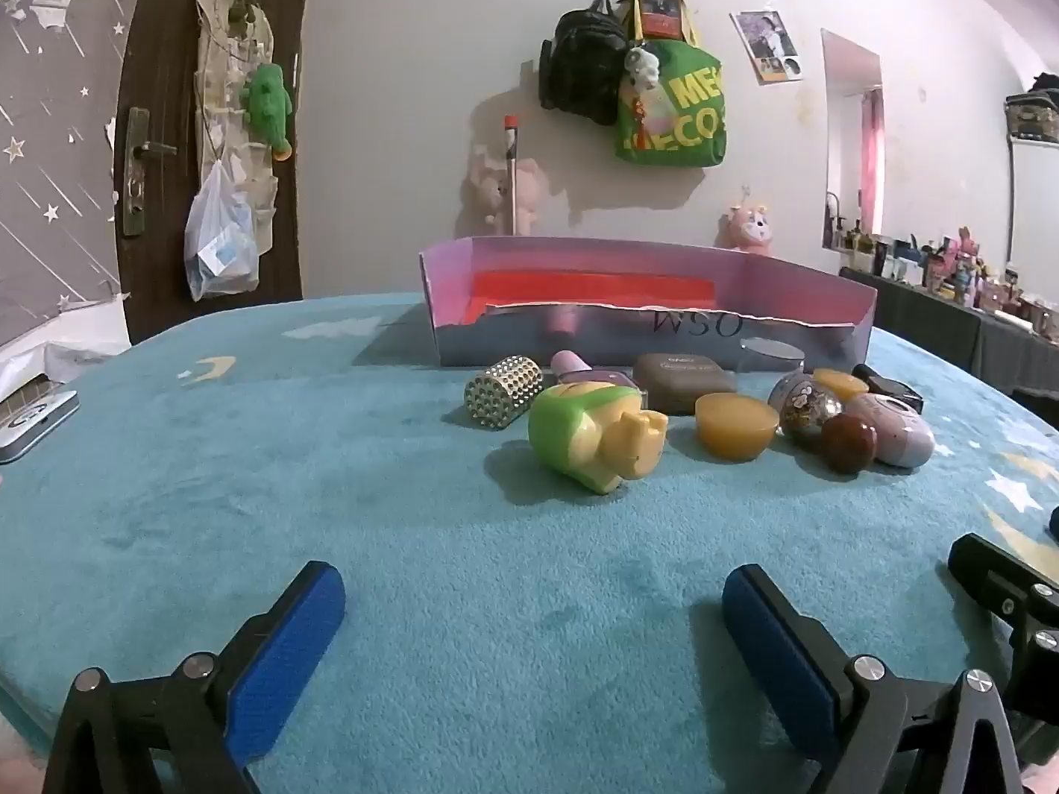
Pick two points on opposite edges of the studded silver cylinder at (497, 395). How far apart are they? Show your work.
Physical size ≈ 3.8 cm
Edge pixels: (470, 417), (537, 365)
Size in the image = sqrt((537 - 470)^2 + (417 - 365)^2) = 85 px
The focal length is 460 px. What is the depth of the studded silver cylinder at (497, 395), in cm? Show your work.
Depth = focal length * physical size / size in the image = 460 * 3.8 / 85 = 20.6 cm
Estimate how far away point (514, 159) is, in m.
1.079
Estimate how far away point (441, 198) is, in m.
1.222
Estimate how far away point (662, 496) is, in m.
0.154
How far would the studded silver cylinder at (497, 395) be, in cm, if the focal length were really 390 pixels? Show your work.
Depth = focal length * physical size / size in the image = 390 * 3.8 / 85 = 17.4 cm
